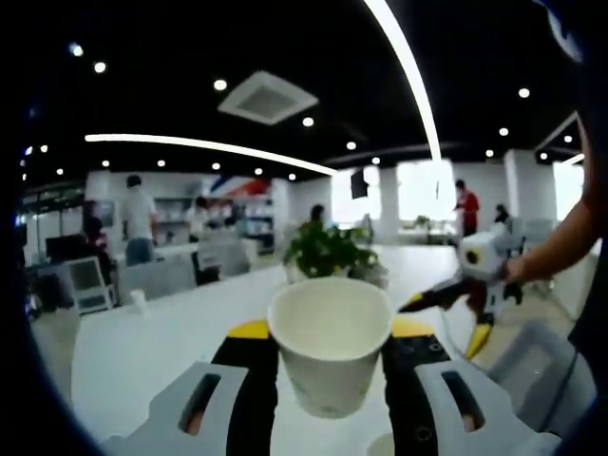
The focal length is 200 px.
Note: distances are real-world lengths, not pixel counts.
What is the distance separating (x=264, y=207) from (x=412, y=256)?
525.8 cm

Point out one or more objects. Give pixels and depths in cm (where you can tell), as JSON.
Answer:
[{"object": "potted plant", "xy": [328, 252], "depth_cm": 73.3}, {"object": "square air-conditioning vent", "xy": [266, 96], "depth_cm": 180.7}, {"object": "upright paper cup", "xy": [331, 351]}]

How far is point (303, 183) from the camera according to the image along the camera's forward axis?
6.367 meters

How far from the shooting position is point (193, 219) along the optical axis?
3465 millimetres

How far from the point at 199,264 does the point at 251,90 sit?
2287 mm

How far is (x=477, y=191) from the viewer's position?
3916mm

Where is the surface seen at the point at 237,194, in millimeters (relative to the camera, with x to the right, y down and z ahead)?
(-2483, -1114, 5311)

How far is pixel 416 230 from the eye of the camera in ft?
10.560

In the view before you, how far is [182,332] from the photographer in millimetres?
472

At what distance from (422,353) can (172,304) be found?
0.956m

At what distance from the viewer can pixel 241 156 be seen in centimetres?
501.3

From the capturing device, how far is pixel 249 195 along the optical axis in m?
5.608

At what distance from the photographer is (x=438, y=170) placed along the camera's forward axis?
14.736 ft

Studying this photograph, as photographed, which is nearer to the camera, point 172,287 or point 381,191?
point 172,287

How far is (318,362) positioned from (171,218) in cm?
513.4

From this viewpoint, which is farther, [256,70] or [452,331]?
[256,70]

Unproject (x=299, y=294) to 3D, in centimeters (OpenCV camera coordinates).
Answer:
(-1.4, 3.5, 11.2)

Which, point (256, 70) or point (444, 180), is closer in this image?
point (256, 70)
